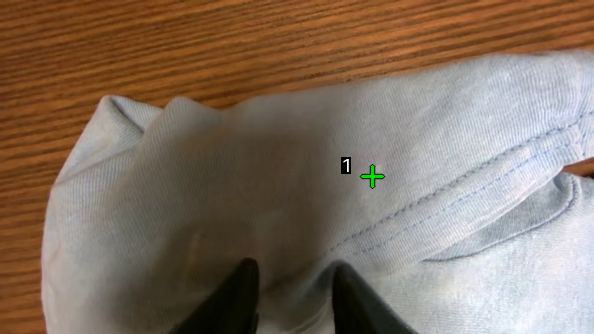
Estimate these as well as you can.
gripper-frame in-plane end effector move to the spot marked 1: right by 0.024 m and up by 0.029 m
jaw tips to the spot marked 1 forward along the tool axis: 0.012 m
